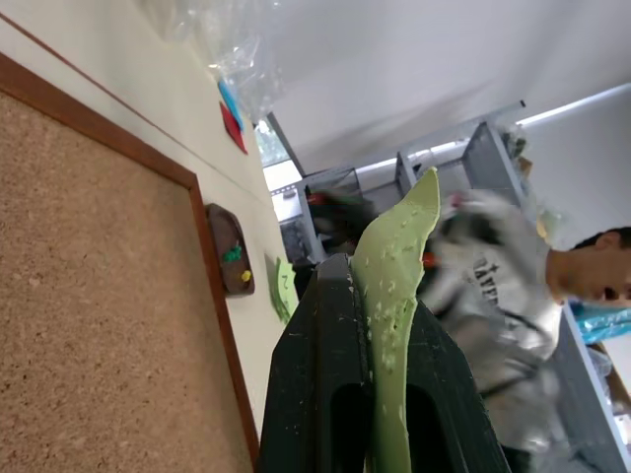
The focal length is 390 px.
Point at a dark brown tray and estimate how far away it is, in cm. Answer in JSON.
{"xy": [224, 226], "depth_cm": 37.2}
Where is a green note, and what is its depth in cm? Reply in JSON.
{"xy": [386, 266], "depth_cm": 7.5}
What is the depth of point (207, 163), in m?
0.42
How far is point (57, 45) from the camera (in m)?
0.22
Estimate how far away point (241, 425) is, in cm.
28.2
